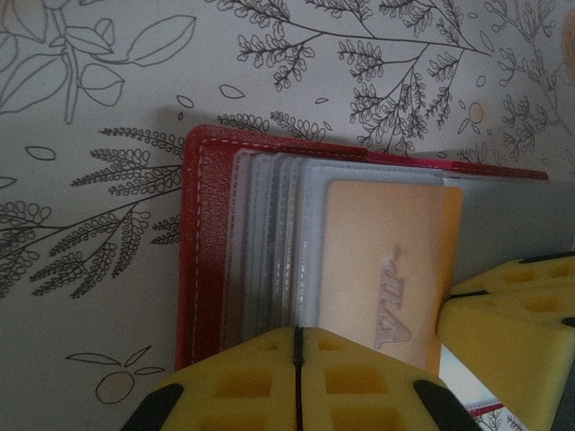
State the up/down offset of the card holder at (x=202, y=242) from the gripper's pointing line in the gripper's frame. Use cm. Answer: Roughly 2.8 cm up.
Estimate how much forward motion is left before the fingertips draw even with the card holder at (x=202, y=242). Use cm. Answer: Approximately 0.5 cm.
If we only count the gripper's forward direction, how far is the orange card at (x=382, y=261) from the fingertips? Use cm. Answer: Estimated 1.9 cm.
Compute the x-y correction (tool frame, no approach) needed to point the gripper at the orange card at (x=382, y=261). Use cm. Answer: About 2.6 cm right and 1.4 cm up.
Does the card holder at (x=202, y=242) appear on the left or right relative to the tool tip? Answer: My answer: left.
